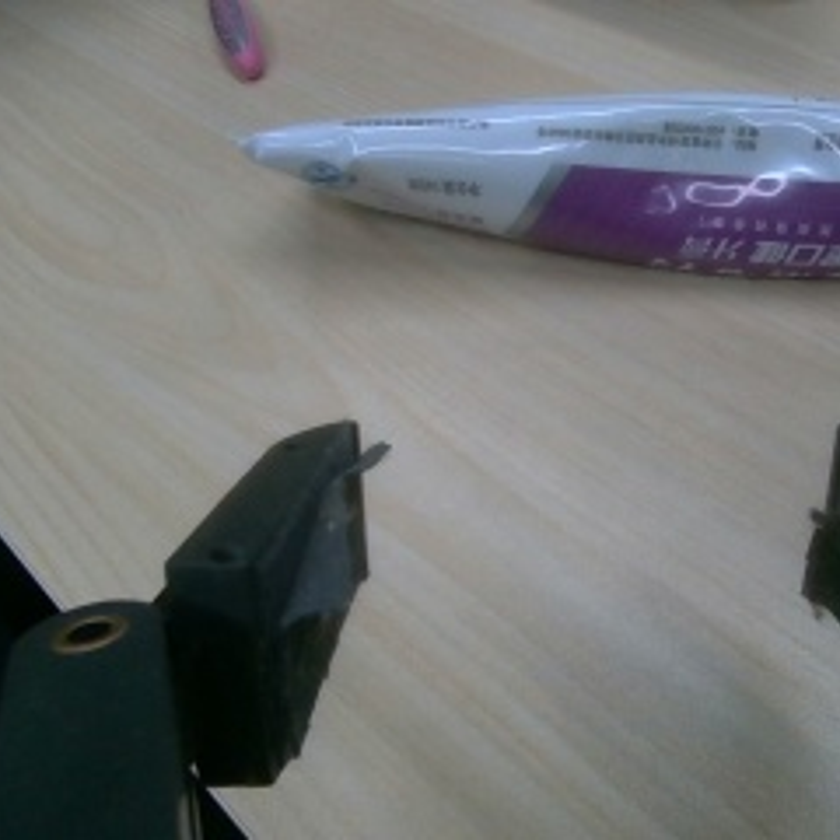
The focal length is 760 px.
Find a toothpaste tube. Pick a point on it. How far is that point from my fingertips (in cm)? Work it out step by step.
Where the fingertips would meet: at (583, 464), depth ≈ 11.2 cm
Toothpaste tube: at (712, 183), depth ≈ 16.0 cm
Ahead = object depth - fingertip depth = 16.0 - 11.2 = 4.8 cm
Right of the fingertips ≈ 3.1 cm
Down from the fingertips ≈ -5.6 cm
Straight-line distance = sqrt(ahead^2 + right^2 + down^2) = sqrt(4.8^2 + 3.1^2 + (-5.6)^2) = 8.0 cm
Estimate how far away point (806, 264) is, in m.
0.17
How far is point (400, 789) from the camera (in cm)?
12.4
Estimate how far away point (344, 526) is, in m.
0.09
